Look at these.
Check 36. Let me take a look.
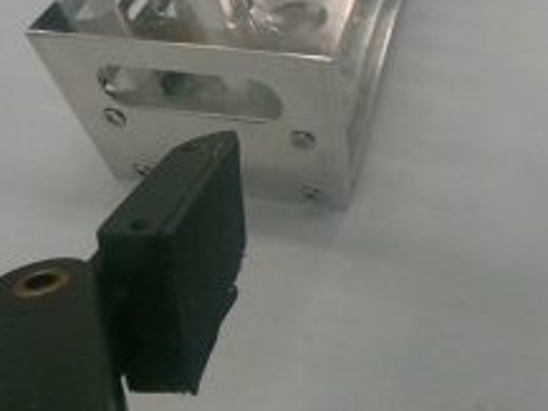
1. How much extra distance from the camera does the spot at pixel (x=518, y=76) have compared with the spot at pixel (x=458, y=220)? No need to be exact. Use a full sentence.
From the viewpoint, the spot at pixel (x=518, y=76) is farther than the spot at pixel (x=458, y=220) by approximately 4 cm.
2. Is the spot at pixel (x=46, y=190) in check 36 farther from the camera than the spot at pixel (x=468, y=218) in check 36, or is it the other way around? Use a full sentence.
In terms of distance to the camera, between the spot at pixel (x=46, y=190) in check 36 and the spot at pixel (x=468, y=218) in check 36 the larger belongs to the spot at pixel (x=46, y=190) in check 36.
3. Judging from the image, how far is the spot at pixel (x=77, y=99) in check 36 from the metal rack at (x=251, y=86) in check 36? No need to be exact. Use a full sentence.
The real-world distance between the spot at pixel (x=77, y=99) in check 36 and the metal rack at (x=251, y=86) in check 36 is approximately 7 cm.
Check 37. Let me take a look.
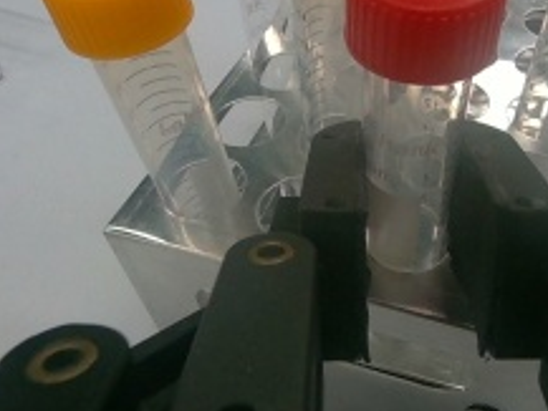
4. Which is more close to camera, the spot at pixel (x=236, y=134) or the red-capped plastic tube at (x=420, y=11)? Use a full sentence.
Of the spot at pixel (x=236, y=134) and the red-capped plastic tube at (x=420, y=11), the lower depth value goes to the red-capped plastic tube at (x=420, y=11).
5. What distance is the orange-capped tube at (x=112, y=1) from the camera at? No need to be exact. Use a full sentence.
The z-distance from the camera to the orange-capped tube at (x=112, y=1) is 8 cm.
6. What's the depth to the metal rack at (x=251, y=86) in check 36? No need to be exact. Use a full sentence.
The metal rack at (x=251, y=86) in check 36 sits 18 cm from the camera.
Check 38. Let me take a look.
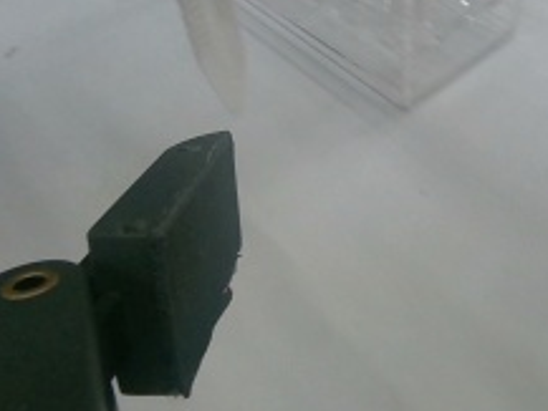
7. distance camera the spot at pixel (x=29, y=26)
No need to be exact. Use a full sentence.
Looking through the camera, the spot at pixel (x=29, y=26) is about 33 cm away.
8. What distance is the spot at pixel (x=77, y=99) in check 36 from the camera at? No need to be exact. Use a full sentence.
The depth of the spot at pixel (x=77, y=99) in check 36 is 21 cm.
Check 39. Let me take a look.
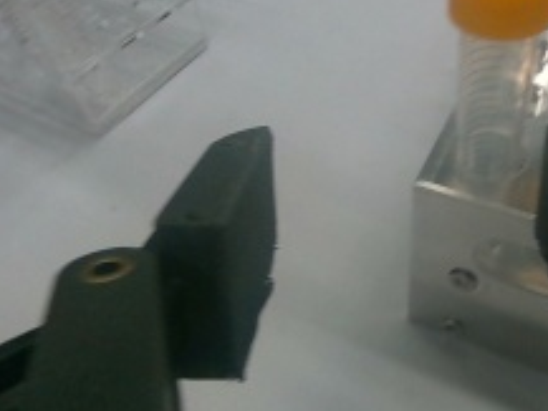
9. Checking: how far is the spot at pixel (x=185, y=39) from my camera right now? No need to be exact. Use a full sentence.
The depth at the spot at pixel (x=185, y=39) is 31 cm.
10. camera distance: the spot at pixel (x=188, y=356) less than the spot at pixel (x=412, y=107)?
Yes.
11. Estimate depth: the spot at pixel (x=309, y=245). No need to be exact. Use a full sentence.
The depth of the spot at pixel (x=309, y=245) is 22 cm.
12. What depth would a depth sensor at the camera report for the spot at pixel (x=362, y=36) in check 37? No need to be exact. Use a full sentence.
The spot at pixel (x=362, y=36) in check 37 has a depth from the camera of 6 cm.
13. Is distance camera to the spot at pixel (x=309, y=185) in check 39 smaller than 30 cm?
Yes.
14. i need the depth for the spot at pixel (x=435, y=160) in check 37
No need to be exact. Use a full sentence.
The range from the camera to the spot at pixel (x=435, y=160) in check 37 is 8 cm.
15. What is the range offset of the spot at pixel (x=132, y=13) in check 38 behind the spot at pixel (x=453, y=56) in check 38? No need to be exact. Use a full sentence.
Measured from the camera, the spot at pixel (x=132, y=13) in check 38 sits behind the spot at pixel (x=453, y=56) in check 38 by 7 cm.
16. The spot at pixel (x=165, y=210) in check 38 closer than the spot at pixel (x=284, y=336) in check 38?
Yes.
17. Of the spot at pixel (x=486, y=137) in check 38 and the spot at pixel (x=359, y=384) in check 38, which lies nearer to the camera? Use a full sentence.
Between the spot at pixel (x=486, y=137) in check 38 and the spot at pixel (x=359, y=384) in check 38, the one more in the foreground is the spot at pixel (x=359, y=384) in check 38.
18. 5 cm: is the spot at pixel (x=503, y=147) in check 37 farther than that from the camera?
Yes.
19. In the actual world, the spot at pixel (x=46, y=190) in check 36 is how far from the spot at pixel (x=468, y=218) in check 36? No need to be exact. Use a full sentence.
Measured point to point, the spot at pixel (x=46, y=190) in check 36 and the spot at pixel (x=468, y=218) in check 36 are 17 cm apart.
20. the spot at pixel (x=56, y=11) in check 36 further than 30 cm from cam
No.
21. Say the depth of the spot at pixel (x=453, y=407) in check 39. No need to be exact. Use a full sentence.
The range from the camera to the spot at pixel (x=453, y=407) in check 39 is 17 cm.
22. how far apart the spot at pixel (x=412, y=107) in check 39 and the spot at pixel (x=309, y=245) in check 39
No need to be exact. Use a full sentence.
The 3D distance between the spot at pixel (x=412, y=107) in check 39 and the spot at pixel (x=309, y=245) in check 39 comes to 9 cm.
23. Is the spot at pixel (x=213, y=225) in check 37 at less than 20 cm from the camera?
Yes.
